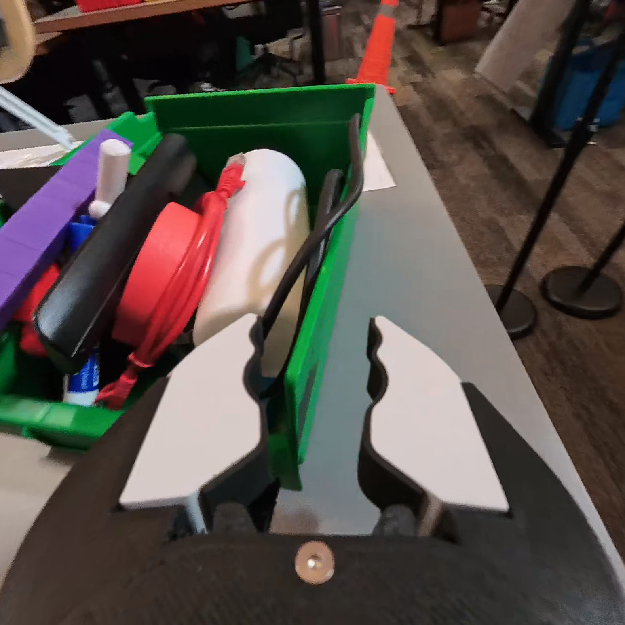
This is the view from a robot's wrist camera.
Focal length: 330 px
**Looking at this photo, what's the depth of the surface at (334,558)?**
Depth: 4.8 cm.

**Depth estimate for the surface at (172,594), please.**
Approximately 4.3 cm.

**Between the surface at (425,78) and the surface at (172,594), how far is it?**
I'd say 357.7 cm.

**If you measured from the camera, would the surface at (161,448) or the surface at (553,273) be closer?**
The surface at (161,448) is nearer.

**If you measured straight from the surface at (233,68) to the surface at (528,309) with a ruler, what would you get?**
Roughly 322.6 cm.

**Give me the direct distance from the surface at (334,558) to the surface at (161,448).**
Around 4.4 cm.

